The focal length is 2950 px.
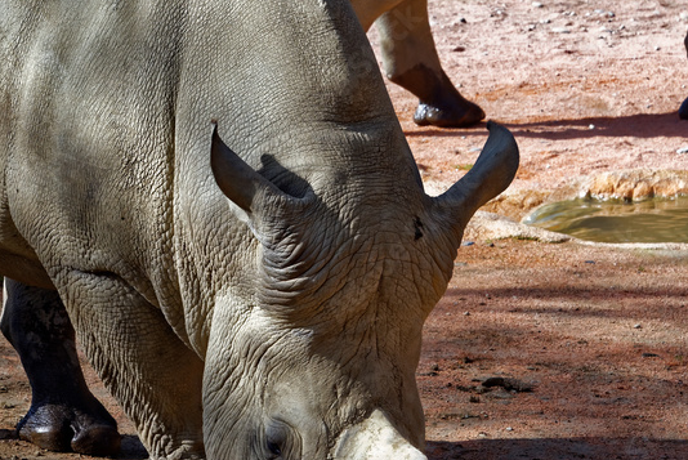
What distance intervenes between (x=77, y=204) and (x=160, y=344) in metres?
0.51

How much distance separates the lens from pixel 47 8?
28.8 ft

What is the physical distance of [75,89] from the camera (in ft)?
27.7

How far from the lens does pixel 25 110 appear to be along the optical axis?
28.7 ft

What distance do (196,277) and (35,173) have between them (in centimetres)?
101

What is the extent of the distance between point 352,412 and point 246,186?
61 centimetres

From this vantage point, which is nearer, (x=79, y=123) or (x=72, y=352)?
(x=79, y=123)

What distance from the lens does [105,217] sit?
27.6 ft

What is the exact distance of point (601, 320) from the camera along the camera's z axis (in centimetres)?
1478

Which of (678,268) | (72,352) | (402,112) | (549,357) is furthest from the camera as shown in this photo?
(402,112)

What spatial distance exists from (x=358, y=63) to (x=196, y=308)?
80 cm

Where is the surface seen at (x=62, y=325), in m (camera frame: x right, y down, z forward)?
(-1.09, 0.37, 11.44)

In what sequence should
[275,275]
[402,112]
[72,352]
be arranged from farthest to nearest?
[402,112]
[72,352]
[275,275]

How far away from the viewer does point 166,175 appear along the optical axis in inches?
319

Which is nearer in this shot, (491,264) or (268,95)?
(268,95)

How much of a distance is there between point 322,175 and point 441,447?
13.2ft

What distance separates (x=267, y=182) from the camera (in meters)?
7.17

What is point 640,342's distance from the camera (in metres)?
14.0

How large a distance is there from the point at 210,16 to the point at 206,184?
24.1 inches

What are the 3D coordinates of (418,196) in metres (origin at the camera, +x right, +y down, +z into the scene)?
(0.19, -0.09, 7.64)

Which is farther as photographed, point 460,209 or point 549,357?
point 549,357

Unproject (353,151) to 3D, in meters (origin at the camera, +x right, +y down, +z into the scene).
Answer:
(0.02, -0.20, 7.54)

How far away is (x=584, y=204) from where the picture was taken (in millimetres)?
19797
